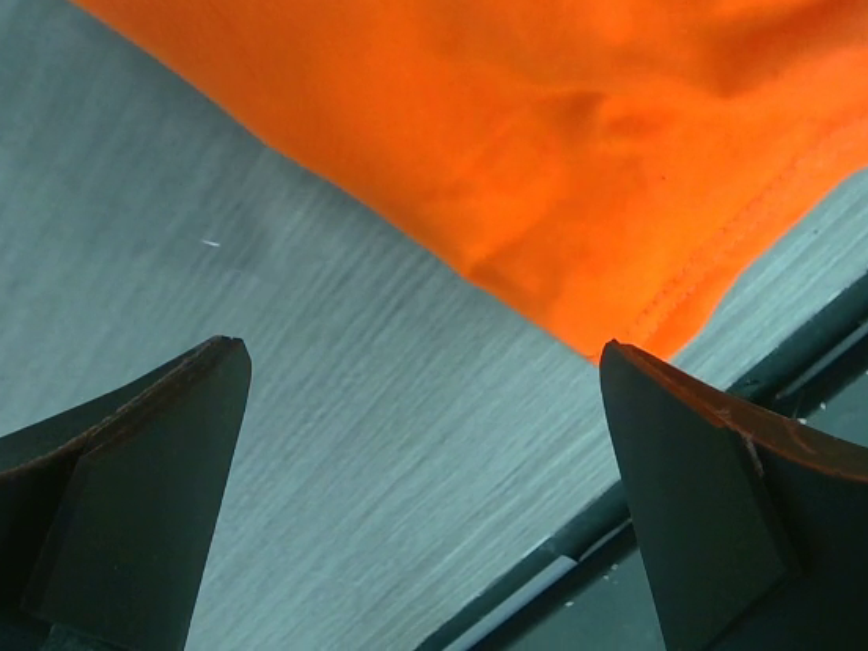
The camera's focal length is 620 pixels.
Operator: Tell me the sideways offset of the orange cloth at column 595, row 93 relative to the end effector.
Robot: Right: 43 millimeters.
Operator: Distance of the orange cloth from the lens?
Robot: 152 millimeters.
